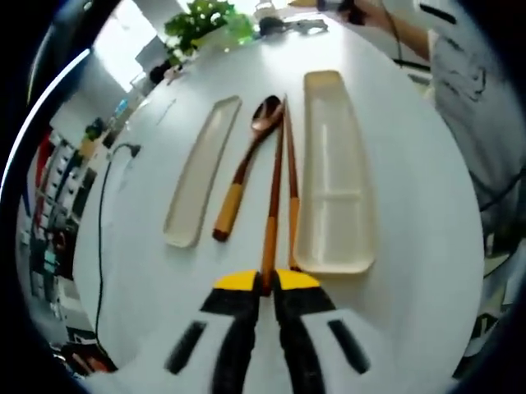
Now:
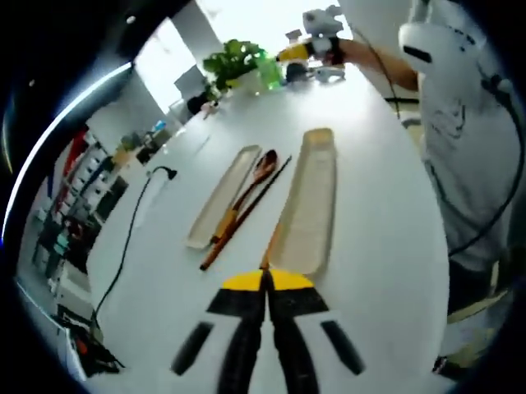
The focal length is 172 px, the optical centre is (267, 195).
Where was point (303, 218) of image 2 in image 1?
[328, 186]
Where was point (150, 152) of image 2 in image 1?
[115, 134]
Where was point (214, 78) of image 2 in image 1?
[178, 41]
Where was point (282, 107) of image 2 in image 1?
[257, 60]
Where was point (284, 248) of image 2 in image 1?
[310, 233]
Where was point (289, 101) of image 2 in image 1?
[265, 53]
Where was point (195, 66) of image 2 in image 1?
[156, 37]
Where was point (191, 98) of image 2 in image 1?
[154, 69]
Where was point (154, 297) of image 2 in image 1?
[142, 316]
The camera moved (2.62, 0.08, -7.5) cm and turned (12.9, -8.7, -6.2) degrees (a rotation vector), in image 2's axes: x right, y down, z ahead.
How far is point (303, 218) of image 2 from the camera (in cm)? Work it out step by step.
Same point in image 1: (328, 186)
Lens distortion: small
Corrected for the turn = (328, 186) rotated by (-12.9, 8.7, 6.2) degrees = (359, 235)
Shift in x = 359 − 303 = 56 px
Pixels from centre = 359 − 267 = 92 px
Depth = (focal length × move right − pixels from centre × move ahead) / shift = (172 × 2.62 − 92 × (-7.5)) / 56 = (450.64 − (-690)) / 56 = 1140.64 / 56 = 20.4 cm
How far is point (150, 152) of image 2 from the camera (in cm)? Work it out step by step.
Same point in image 1: (115, 134)
Lens distortion: too large to triangulate
Depth by eye ≈ 246.4 cm
